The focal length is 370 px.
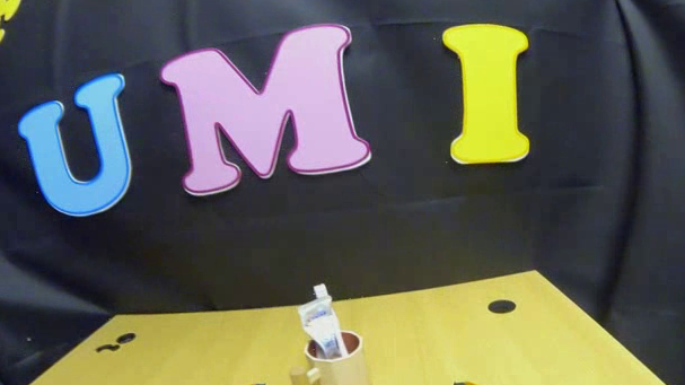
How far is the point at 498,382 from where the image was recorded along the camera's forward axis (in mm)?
403

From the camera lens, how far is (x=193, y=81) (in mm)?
607

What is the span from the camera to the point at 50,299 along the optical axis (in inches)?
26.77

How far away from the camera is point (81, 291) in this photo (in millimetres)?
721

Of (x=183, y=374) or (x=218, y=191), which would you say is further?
(x=218, y=191)

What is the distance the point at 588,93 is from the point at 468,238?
0.454m

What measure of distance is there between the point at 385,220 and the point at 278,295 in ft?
1.010

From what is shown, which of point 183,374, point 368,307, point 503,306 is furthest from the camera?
point 368,307

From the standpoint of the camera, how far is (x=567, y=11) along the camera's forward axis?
0.573 metres

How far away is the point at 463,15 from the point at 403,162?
0.354 meters

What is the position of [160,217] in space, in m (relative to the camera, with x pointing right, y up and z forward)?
(-0.376, -0.050, 0.682)

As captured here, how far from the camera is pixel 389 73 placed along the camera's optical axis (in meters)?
0.628

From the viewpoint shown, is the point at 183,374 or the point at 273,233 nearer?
the point at 183,374

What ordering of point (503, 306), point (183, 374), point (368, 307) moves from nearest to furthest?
point (183, 374)
point (503, 306)
point (368, 307)

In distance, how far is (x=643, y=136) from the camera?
579 mm

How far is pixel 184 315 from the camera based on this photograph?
775mm

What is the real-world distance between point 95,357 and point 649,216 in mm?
1240

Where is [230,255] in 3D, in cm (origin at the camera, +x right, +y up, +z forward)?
(-23.6, -14.7, 72.4)

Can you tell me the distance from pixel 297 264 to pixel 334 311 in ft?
0.449

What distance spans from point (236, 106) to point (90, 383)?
0.658 metres

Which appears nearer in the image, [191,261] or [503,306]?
[503,306]

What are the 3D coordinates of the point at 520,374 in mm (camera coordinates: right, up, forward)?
(257, -285, 408)

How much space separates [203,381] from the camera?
19.60 inches
